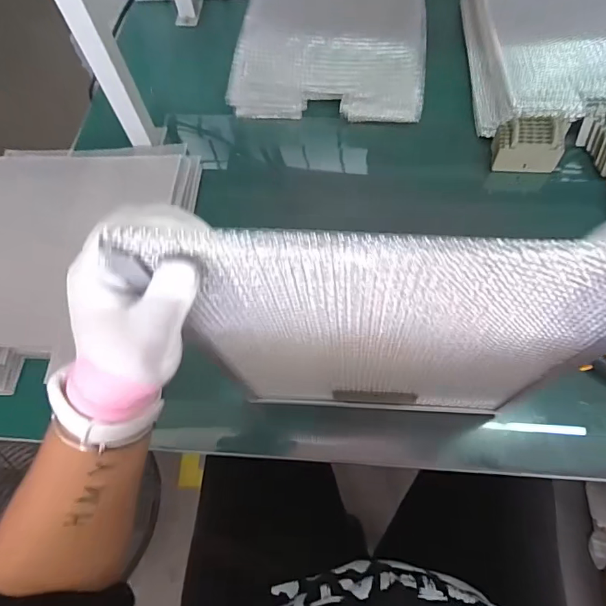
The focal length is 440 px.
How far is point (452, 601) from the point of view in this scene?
0.30m

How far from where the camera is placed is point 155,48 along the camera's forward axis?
2.589ft

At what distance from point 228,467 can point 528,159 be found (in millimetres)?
646

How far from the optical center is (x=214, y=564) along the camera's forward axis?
0.64 metres

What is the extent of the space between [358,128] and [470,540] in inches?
24.87

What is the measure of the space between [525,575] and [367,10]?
0.85 m

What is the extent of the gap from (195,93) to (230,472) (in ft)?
2.10

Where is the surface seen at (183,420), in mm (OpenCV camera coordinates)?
(-182, 178, 682)

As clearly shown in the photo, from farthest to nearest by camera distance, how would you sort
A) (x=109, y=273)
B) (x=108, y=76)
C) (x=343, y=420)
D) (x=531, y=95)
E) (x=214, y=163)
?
(x=214, y=163), (x=343, y=420), (x=531, y=95), (x=108, y=76), (x=109, y=273)

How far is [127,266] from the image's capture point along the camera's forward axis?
0.733ft

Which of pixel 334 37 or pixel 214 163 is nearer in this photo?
pixel 334 37

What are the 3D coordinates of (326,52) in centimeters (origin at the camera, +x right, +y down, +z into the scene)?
(3.7, -38.7, 68.1)

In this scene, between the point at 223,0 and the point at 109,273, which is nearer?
the point at 109,273

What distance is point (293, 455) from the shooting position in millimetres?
742

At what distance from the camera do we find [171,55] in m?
0.79

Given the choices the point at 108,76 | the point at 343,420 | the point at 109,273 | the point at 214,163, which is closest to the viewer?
the point at 109,273

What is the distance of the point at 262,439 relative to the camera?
0.73 metres

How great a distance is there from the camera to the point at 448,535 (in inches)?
24.75

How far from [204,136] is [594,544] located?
4.528 ft

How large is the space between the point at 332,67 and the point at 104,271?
1.911 ft

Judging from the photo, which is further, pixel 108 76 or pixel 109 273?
pixel 108 76

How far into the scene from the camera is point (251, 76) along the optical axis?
667mm

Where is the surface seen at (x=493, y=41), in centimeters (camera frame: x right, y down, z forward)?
(30.0, -41.2, 68.5)
